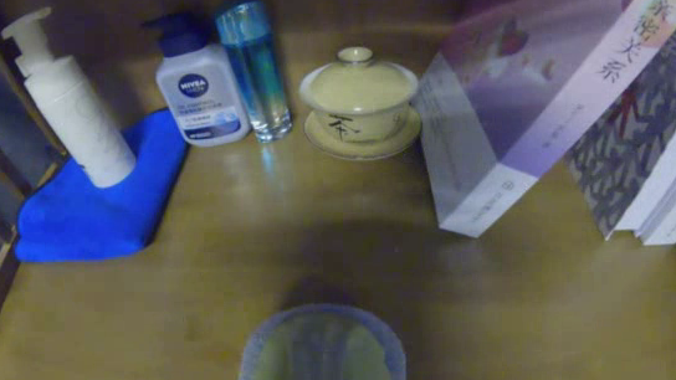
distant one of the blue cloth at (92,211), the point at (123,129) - The point at (123,129)
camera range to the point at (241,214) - 270 mm
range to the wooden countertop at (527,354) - 177 mm
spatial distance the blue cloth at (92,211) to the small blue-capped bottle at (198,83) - 133 mm
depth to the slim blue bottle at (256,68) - 272 mm
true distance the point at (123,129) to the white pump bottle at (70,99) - 99 mm
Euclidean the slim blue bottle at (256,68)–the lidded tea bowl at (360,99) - 81 mm
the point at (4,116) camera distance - 257 mm
